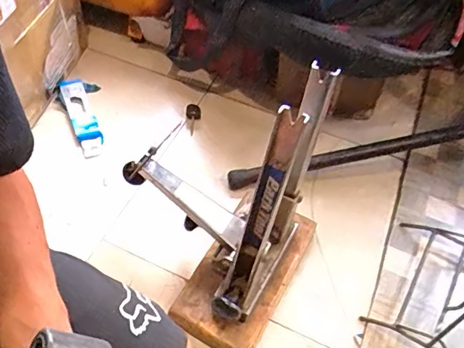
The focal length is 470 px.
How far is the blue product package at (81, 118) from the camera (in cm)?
137.0
